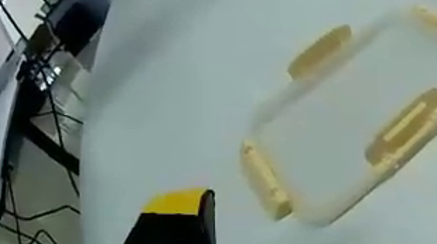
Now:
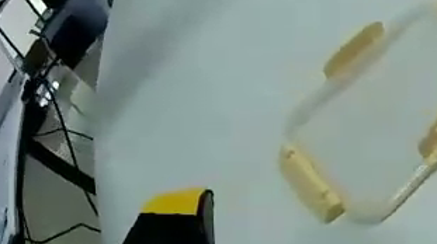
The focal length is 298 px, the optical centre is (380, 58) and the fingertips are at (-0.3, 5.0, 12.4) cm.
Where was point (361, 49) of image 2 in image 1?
[329, 52]
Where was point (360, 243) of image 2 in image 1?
[306, 243]
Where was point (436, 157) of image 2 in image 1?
[386, 166]
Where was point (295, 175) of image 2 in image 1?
[251, 171]
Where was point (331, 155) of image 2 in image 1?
[288, 155]
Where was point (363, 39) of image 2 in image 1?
[330, 42]
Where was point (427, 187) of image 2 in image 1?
[377, 194]
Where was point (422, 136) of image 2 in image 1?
[369, 143]
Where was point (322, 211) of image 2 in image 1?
[272, 208]
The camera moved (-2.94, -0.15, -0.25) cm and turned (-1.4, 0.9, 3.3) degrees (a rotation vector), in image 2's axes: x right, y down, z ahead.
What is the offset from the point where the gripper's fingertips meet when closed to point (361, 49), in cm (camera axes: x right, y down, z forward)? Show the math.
In image 1: (329, 52)
Lens distortion: small
Corrected for the turn = (329, 52) rotated by (1.4, -0.9, -3.3) degrees = (324, 48)
Parallax in x = 324 − 361 = -37 px
Pixels from centre = 324 − 380 = -56 px
Depth = (focal length × move right − pixels from centre × move ahead) ÷ parallax = (298 × (-2.94) − (-56) × (-0.25)) ÷ (-37) = (-876.12 − 14) ÷ (-37) = -890.12 ÷ (-37) = 24.1 cm
Right of the camera = (x − centre x) × depth ÷ focal length = (361 − 380) × 24.1 ÷ 298 = -1.5 cm
Down from the camera = (y − centre y) × depth ÷ focal length = (49 − 58) × 24.1 ÷ 298 = -0.7 cm
From the fingertips = (right, down, depth) − fingertips = (-1.5, -0.7, 24.1) − (-0.3, 5.0, 12.4) = (-1.2, -5.7, 11.7) cm
Is that point where the fingertips would close? no
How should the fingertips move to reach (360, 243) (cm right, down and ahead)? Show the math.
In image 1: (306, 243)
Lens distortion: too large to triangulate
Depth ≈ 15.9 cm
Right of the camera ≈ -1.3 cm
Down from the camera ≈ 11.5 cm
From the fingertips = (right, down, depth) − fingertips = (-1.3, 11.5, 15.9) − (-0.3, 5.0, 12.4) = (-1.0, 6.5, 3.5) cm
Is that point where the fingertips would close? no
